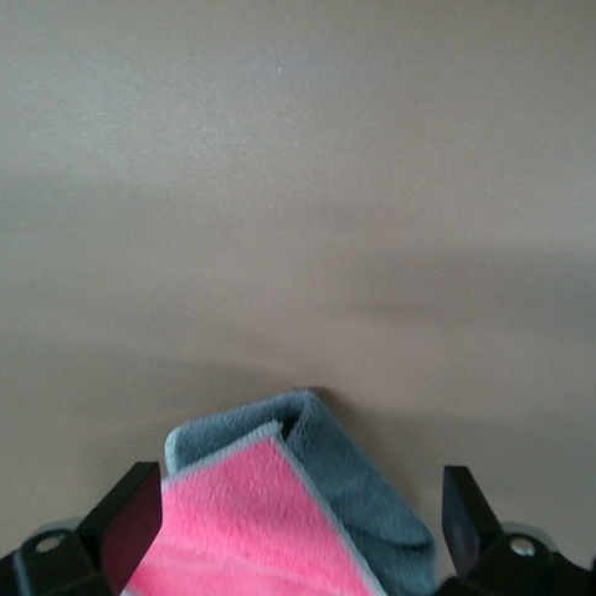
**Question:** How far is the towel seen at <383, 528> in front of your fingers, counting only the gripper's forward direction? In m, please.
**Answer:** Close to 0.04m.

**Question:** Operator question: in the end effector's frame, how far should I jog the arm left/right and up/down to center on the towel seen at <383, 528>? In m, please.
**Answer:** Go 0.03m to the right and 0.05m down.

